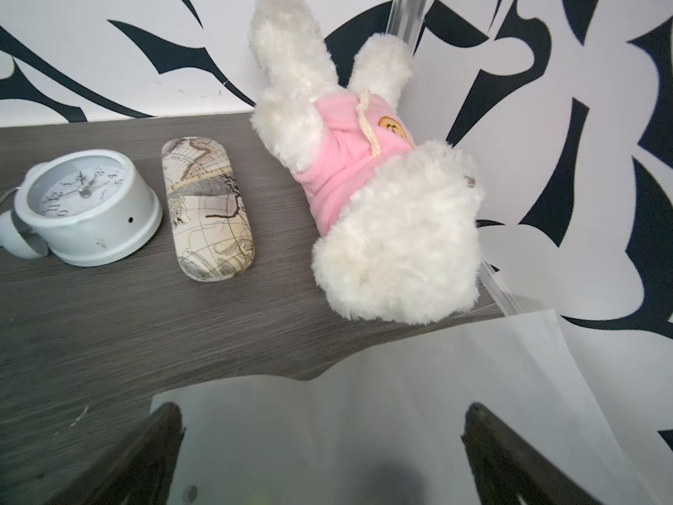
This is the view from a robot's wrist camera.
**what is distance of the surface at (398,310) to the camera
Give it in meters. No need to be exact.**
Approx. 0.17 meters

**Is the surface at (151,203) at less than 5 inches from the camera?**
No

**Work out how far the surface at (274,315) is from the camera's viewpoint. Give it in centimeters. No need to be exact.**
Approx. 22 centimeters

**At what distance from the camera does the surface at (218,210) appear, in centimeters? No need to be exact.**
Approx. 23 centimeters

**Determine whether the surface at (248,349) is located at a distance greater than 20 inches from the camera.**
No

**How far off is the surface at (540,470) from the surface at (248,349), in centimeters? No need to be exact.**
Approx. 18 centimeters

